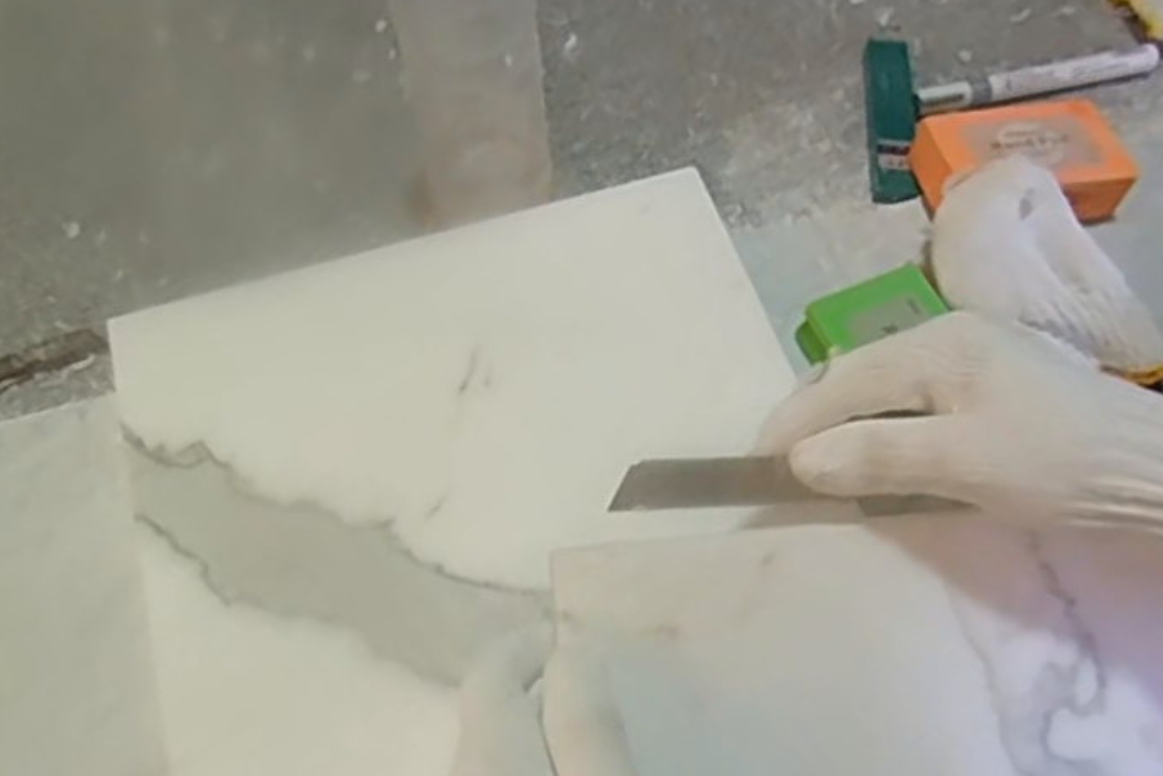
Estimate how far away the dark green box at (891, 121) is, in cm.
56.4
